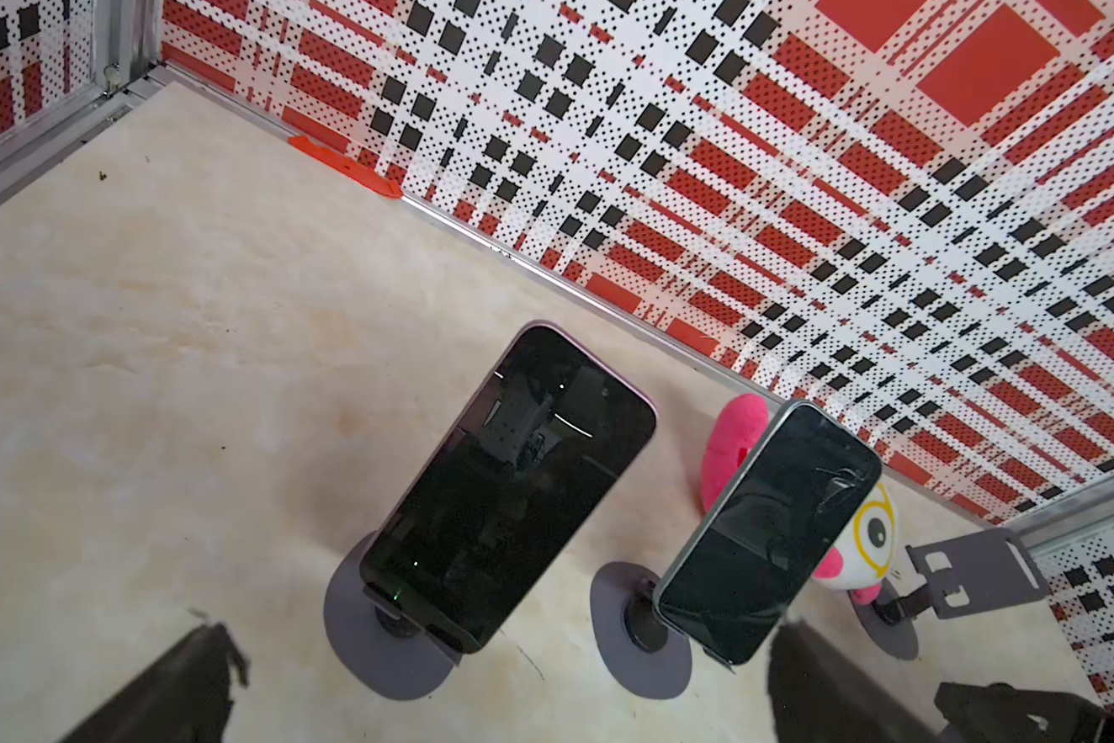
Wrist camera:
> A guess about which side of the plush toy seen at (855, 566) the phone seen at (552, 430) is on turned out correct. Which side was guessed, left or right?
Left.
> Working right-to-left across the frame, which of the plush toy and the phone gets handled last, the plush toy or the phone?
The phone.
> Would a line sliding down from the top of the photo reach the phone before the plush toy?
Yes.
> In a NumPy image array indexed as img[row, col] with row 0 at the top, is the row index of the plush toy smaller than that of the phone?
No.
